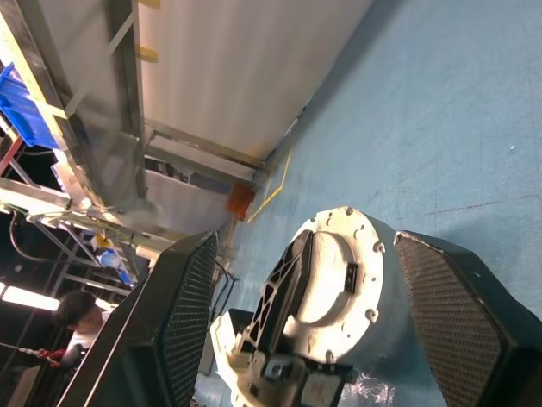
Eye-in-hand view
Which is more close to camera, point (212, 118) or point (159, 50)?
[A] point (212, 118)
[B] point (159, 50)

[B]

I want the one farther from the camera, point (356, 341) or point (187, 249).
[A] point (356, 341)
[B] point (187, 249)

[A]

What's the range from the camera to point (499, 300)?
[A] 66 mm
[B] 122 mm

[A]

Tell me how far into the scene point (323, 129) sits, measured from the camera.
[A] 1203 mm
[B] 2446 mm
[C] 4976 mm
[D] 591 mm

[D]

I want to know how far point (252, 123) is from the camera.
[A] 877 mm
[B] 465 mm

[A]

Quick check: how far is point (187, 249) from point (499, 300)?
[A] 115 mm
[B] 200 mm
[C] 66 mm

[C]

